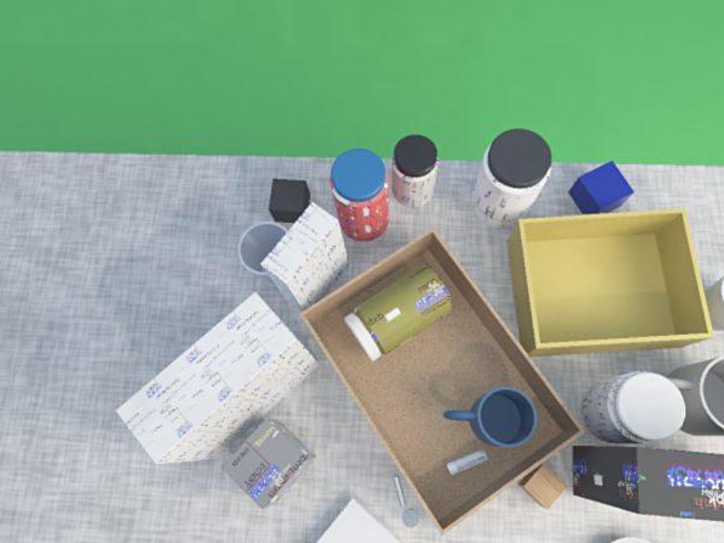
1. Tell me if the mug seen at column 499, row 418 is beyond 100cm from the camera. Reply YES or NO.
NO
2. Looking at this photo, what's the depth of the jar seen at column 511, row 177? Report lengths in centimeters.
68.6
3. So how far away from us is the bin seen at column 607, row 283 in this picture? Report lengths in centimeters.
78.2
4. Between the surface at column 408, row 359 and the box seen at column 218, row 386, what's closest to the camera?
box seen at column 218, row 386
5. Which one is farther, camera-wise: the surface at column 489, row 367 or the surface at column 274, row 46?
surface at column 274, row 46
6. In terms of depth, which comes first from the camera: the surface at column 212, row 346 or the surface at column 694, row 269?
surface at column 212, row 346
